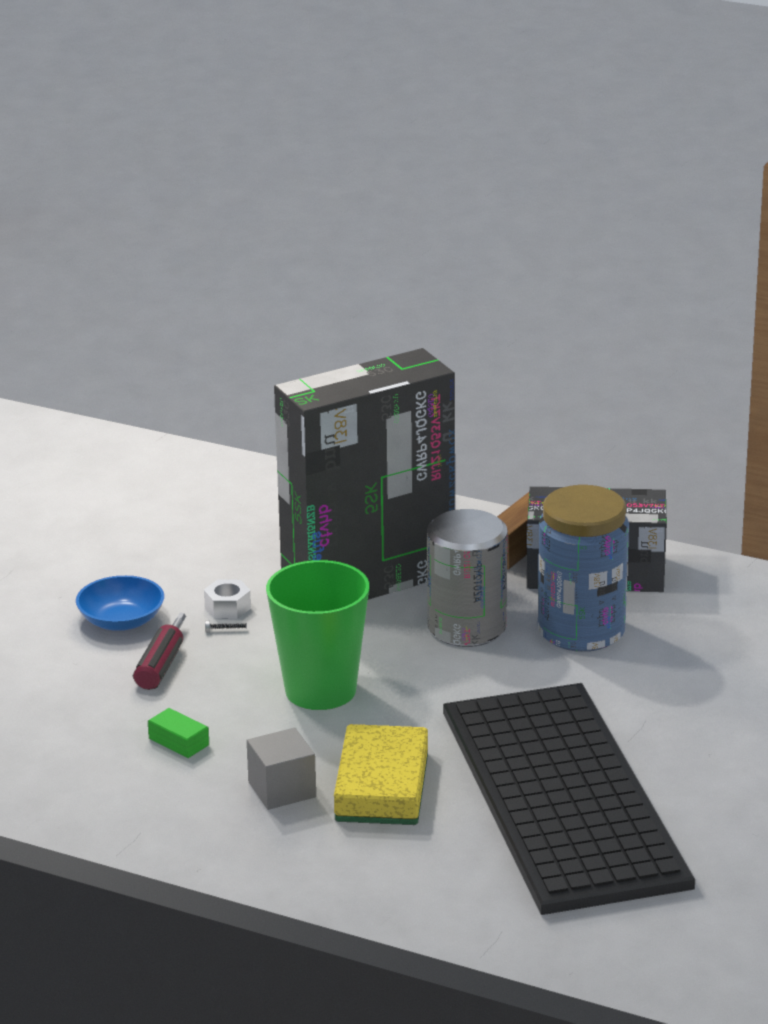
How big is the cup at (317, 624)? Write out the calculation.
Physical size ≈ 13.4 cm
Endpoints: (317, 560), (317, 709)
Size in the image = 709 - 560 = 149 px
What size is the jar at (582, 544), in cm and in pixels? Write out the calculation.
Physical size ≈ 15.3 cm
Endpoints: (581, 651), (584, 485)
Size in the image = sqrt((584 - 581)^2 + (651 - 485)^2) = 166 px
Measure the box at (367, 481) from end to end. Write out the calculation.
Physical size ≈ 22.9 cm
Endpoints: (363, 363), (372, 598)
Size in the image = sqrt((372 - 363)^2 + (598 - 363)^2) = 235 px
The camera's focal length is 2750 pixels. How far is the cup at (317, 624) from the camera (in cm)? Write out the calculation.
Depth = focal length * physical size / size in the image = 2750 * 13.4 / 149 = 247.3 cm
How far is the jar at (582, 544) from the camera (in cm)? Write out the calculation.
Depth = focal length * physical size / size in the image = 2750 * 15.3 / 166 = 253.5 cm
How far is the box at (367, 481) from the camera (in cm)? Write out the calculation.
Depth = focal length * physical size / size in the image = 2750 * 22.9 / 235 = 268.0 cm
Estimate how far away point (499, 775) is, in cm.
233.9
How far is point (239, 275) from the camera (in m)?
5.557
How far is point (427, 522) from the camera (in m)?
2.619
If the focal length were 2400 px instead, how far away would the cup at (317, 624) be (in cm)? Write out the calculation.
Depth = focal length * physical size / size in the image = 2400 * 13.4 / 149 = 215.8 cm
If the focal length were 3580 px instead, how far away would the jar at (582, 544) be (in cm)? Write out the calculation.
Depth = focal length * physical size / size in the image = 3580 * 15.3 / 166 = 330.0 cm
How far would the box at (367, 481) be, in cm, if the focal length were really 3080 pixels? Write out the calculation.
Depth = focal length * physical size / size in the image = 3080 * 22.9 / 235 = 300.1 cm
